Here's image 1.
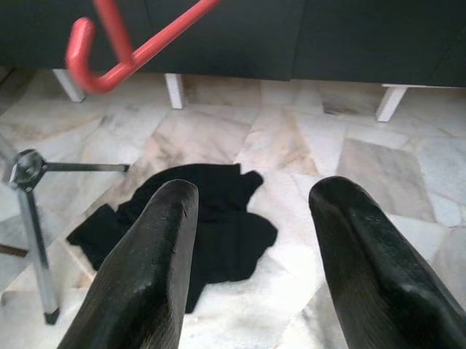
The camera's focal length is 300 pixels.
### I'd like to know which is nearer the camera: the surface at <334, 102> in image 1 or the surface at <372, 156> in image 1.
surface at <372, 156> in image 1

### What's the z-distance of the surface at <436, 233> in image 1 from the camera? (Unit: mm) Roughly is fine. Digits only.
797

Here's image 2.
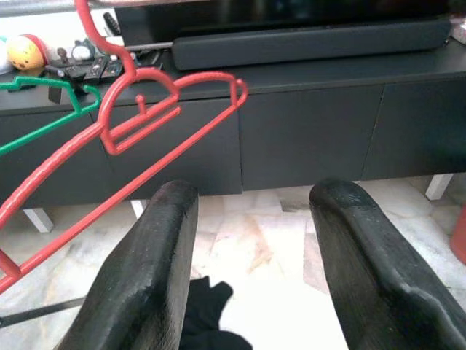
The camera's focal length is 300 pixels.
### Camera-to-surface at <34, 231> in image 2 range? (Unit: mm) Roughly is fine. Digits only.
1127

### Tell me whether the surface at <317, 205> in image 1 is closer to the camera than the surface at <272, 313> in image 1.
Yes

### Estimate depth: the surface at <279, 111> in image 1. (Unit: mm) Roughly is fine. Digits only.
1067

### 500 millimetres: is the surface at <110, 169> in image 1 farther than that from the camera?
Yes

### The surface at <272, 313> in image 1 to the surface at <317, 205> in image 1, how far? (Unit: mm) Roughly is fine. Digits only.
669

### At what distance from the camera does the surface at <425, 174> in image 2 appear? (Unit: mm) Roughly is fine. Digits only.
914

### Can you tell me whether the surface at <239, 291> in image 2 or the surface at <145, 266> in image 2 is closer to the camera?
surface at <145, 266> in image 2

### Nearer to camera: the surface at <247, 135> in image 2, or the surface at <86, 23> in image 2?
surface at <86, 23> in image 2

